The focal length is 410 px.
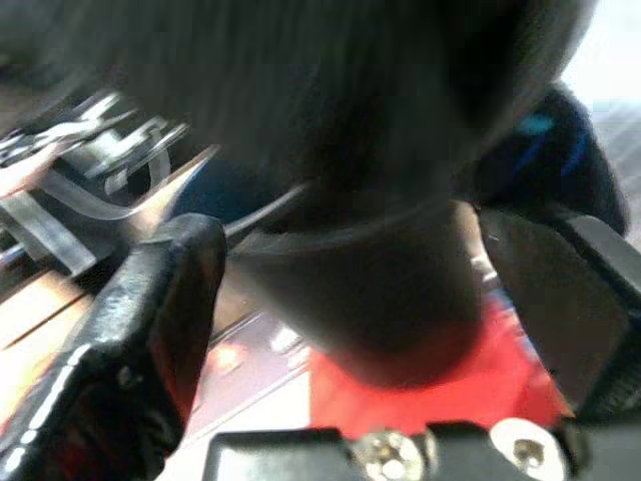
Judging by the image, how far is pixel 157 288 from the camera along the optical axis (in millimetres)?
64

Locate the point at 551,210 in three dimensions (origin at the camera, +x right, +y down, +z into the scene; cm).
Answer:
(4.6, -0.5, 8.0)

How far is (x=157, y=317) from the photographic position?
0.202 ft

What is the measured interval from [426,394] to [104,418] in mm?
448

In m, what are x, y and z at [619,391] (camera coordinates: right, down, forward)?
(0.046, 0.024, 0.062)

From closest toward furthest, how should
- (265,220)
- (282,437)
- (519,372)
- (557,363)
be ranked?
(282,437) → (557,363) → (265,220) → (519,372)

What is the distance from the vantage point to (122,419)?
6.3cm

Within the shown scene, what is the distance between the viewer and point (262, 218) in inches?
10.54

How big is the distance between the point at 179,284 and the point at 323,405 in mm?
535

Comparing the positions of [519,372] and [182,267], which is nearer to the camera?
[182,267]

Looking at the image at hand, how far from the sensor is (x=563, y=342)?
2.90 inches

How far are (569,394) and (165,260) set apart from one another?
0.076 meters

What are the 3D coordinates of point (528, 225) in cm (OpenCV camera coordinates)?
(4.2, -0.2, 8.2)

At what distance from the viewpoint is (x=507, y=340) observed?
17.86 inches

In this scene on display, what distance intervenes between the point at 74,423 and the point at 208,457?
21mm

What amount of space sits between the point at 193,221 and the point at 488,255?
0.071m

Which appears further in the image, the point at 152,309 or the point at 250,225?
the point at 250,225

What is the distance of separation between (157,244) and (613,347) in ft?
0.253

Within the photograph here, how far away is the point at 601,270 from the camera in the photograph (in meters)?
0.064

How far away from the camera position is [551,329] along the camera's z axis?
77 mm

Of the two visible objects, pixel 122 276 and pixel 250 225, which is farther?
pixel 250 225

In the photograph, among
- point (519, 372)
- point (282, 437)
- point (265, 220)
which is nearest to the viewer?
point (282, 437)

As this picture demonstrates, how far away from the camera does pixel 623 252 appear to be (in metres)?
0.066
